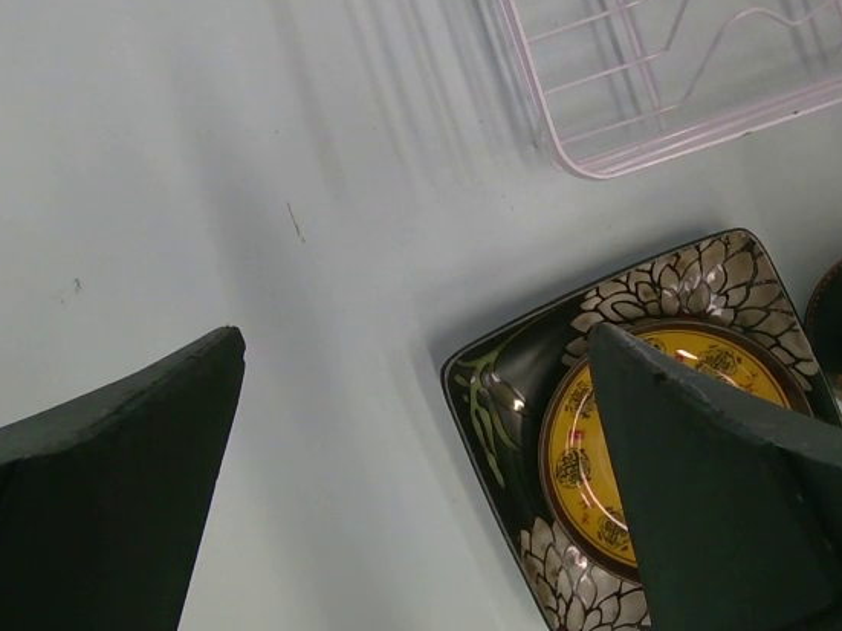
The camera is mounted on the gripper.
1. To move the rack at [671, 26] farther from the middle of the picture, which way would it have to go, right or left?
right
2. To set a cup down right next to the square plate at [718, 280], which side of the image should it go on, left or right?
right
